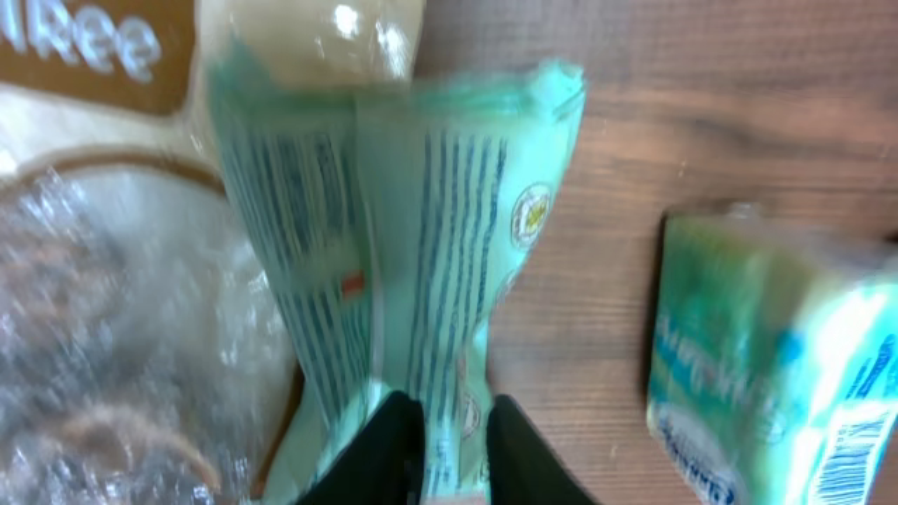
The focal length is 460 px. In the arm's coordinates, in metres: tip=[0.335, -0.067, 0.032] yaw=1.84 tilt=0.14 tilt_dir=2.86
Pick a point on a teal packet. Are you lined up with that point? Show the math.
Teal packet: at (775, 378)
Going straight down, the gripper lands at: (444, 404)
Error right in the picture: about 0.070 m
Error up in the picture: about 0.008 m
Picture right, in the arm's axes = (cos(yaw), sin(yaw)) = (cos(1.84), sin(1.84)) = (-0.266, 0.964)
Picture up, in the arm's axes = (-sin(yaw), cos(yaw)) = (-0.964, -0.266)
Move = error right * picture right + error up * picture up = 0.070 * (-0.266, 0.964) + 0.008 * (-0.964, -0.266) = (-0.026, 0.065) m
Target = tip + move = (0.335, -0.067) + (-0.026, 0.065) = (0.309, -0.002) m
Length of the move = sqrt((-0.026)^2 + 0.065^2) = 0.070 m
Lined up (within 0.02 m)? 0.070 >= 0.02, so no
